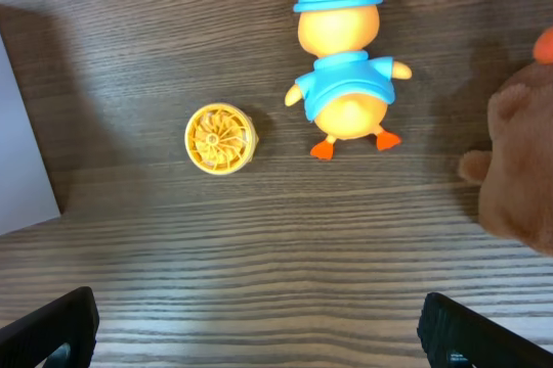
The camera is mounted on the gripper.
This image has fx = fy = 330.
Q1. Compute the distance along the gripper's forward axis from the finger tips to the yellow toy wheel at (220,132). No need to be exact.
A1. About 16 cm, forward only.

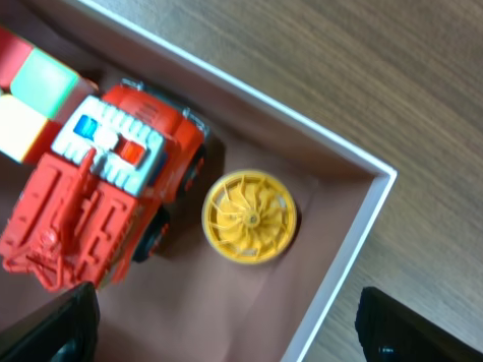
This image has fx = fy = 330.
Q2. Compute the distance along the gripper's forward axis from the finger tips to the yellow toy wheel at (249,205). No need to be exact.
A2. About 8 cm, forward only.

